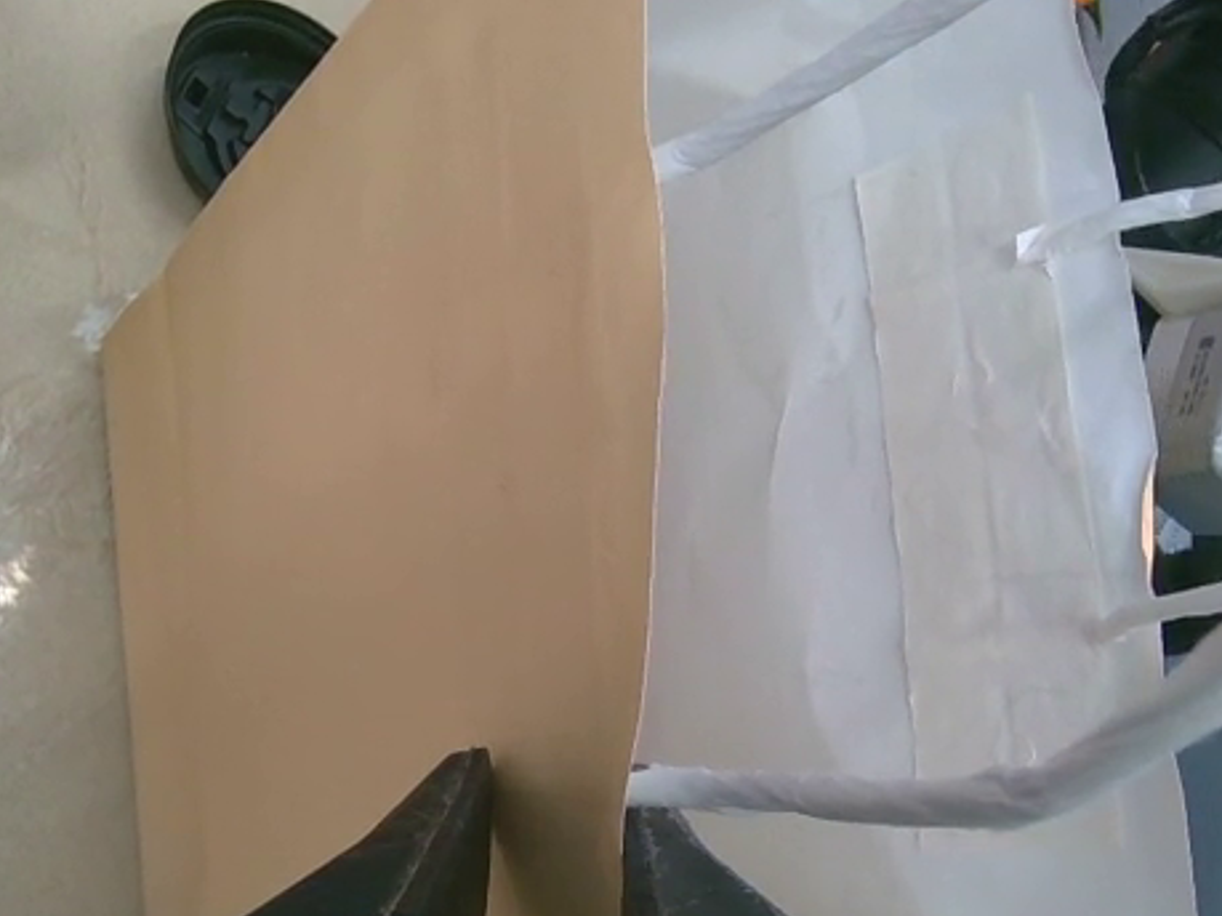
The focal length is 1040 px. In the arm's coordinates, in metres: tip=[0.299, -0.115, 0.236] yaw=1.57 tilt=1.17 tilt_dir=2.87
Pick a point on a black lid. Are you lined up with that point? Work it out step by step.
Black lid: at (248, 51)
Spot straight below the gripper: (187, 826)
Gap right in the picture ≈ -0.010 m, ignoring height (the point only appears right of the landing spot because of the viewpoint)
Gap up in the picture ≈ 0.280 m
Picture right, in the arm's axes = (cos(yaw), sin(yaw)) = (cos(1.57), sin(1.57)) = (0.001, 1.000)
Picture up, in the arm's axes = (-sin(yaw), cos(yaw)) = (-1.000, 0.001)
Move = gap right × picture right + gap up × picture up = -0.010 × (0.001, 1.000) + 0.280 × (-1.000, 0.001) = (-0.280, -0.010) m
Target = tip + move = (0.299, -0.115) + (-0.280, -0.010) = (0.019, -0.125) m
Distance to move = √((-0.280)² + (-0.010)²) = 0.280 m
Lined up (within 0.02 m)? 0.280 ≥ 0.02, so no
